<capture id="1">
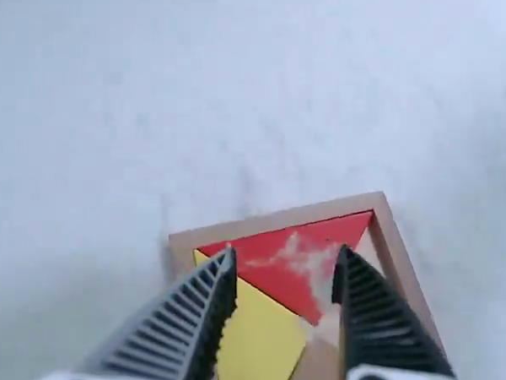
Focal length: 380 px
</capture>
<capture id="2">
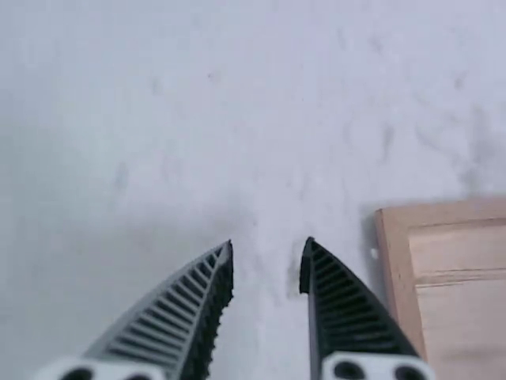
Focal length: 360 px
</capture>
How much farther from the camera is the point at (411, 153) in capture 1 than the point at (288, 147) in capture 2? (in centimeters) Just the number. 6.2
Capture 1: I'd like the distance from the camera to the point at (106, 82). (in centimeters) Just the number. 21.7
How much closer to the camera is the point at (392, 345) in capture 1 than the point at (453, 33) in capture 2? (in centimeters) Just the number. 8.7
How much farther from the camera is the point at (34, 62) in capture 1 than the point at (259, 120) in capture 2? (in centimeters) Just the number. 5.0
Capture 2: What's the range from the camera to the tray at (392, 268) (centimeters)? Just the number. 14.6
